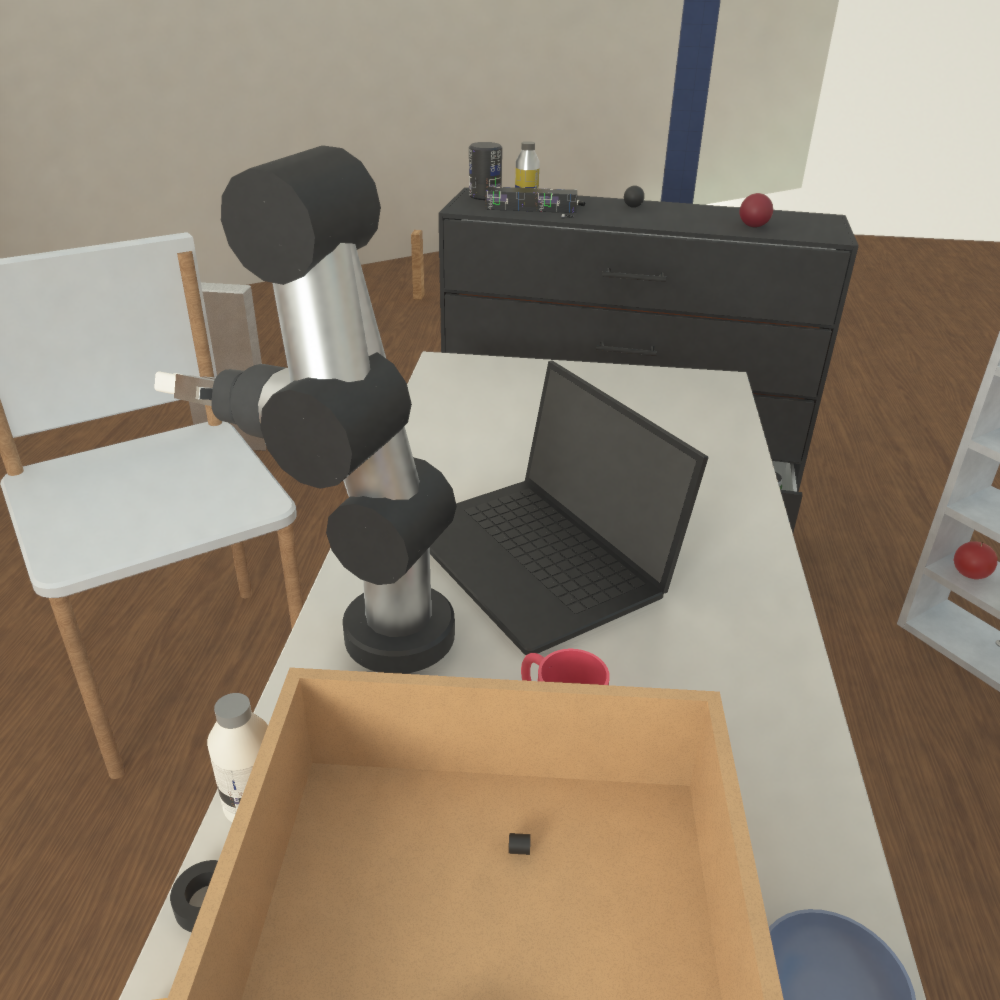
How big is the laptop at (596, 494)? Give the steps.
Real span ≈ 31.8 cm
Edges: (505, 634), (646, 418)
Span in the image = √((646 - 505)² + (634 - 418)²) = 258 px
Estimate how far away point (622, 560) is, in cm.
114.7
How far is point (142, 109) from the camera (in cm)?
331.1
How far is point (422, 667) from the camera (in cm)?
98.1
